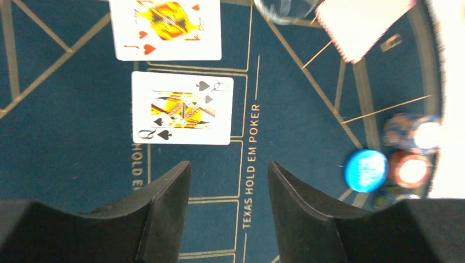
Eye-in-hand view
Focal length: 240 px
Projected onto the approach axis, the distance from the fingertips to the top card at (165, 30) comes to 4.5 inches.
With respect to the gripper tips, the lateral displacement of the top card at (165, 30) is 2.2 inches to the left.
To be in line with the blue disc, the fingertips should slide 5.9 inches to the right.
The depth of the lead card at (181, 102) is 8.4 inches.
